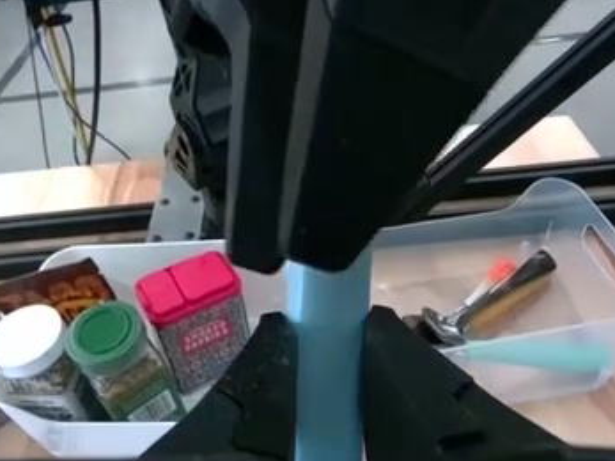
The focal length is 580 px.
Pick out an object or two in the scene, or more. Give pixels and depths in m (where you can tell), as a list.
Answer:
- light blue handle (326,428): 0.099 m
- clear bin (580,291)

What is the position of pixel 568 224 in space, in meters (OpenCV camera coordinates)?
(0.201, -0.005, 0.461)

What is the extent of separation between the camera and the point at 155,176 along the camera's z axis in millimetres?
627

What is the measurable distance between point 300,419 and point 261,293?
1.079 ft

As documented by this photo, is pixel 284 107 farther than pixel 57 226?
No

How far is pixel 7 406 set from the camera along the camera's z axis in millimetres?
325

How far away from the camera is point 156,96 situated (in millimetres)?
2609

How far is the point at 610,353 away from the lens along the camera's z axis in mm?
372

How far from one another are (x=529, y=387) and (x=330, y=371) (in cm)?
32.3

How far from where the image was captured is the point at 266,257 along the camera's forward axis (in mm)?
118

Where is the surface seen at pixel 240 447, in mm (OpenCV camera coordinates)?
(-7, 23, 59)

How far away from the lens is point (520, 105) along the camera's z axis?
0.44 metres

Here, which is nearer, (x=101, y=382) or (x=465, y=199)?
(x=101, y=382)

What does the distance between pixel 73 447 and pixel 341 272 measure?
336 mm

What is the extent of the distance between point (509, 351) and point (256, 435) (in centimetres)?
32.0

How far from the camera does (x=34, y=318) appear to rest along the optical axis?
1.084ft

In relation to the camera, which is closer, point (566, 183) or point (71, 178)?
point (566, 183)

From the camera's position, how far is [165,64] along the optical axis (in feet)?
9.40
